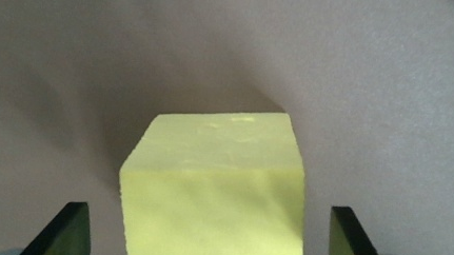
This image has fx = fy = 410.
Question: What's the range from the camera to the block at pixel [213, 174]? Roughly is fine.
Answer: ~14 centimetres

Question: Which horizontal and vertical shift centers the end effector on the block at pixel [213, 174]? Roughly is fine.
Answer: 0 centimetres to the right; 3 centimetres up

